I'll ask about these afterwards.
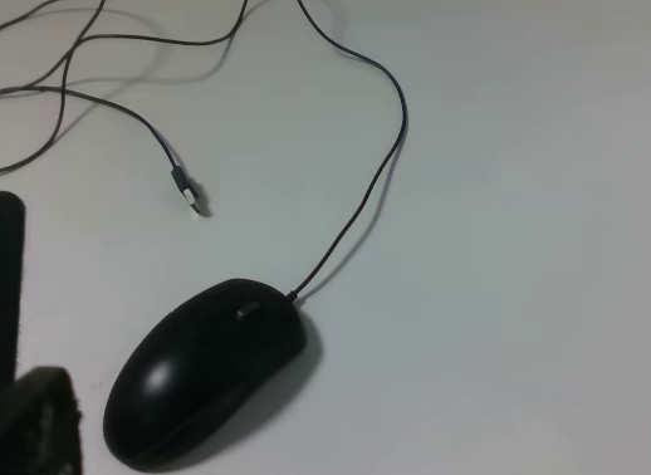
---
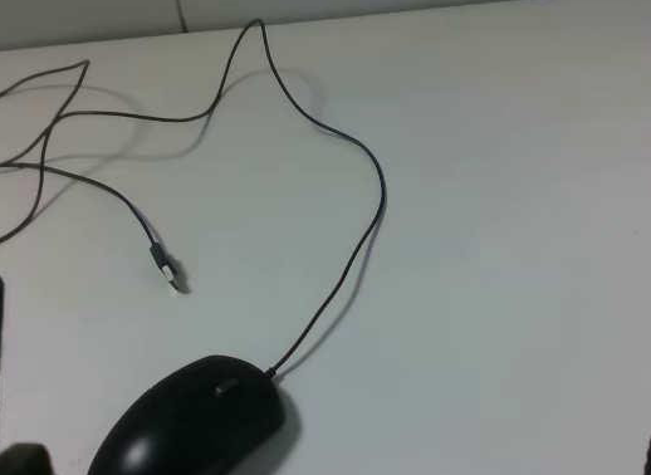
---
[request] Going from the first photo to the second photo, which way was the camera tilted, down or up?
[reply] up
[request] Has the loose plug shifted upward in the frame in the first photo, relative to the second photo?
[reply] yes
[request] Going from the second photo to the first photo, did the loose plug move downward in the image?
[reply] no
